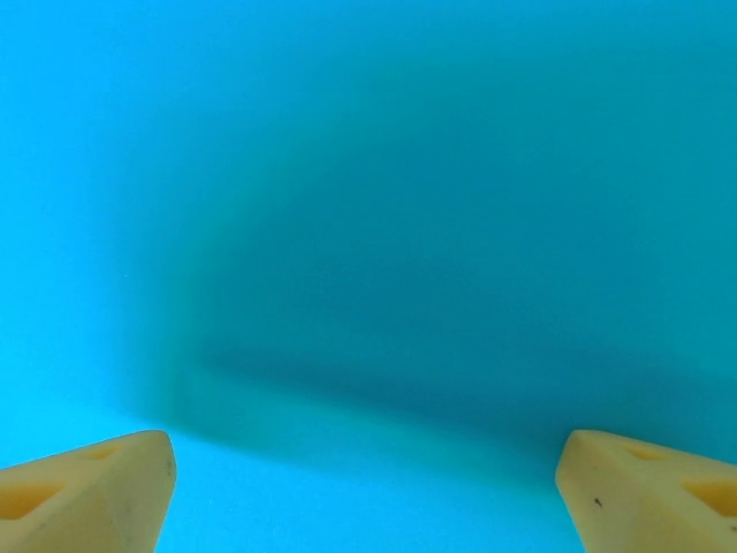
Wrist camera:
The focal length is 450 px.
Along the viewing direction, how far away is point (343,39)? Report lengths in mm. 80
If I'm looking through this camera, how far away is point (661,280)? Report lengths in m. 0.081
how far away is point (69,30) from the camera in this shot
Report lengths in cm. 8.7
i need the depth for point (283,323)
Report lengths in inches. 3.7
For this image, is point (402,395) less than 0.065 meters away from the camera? no
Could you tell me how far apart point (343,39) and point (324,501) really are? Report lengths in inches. 3.8
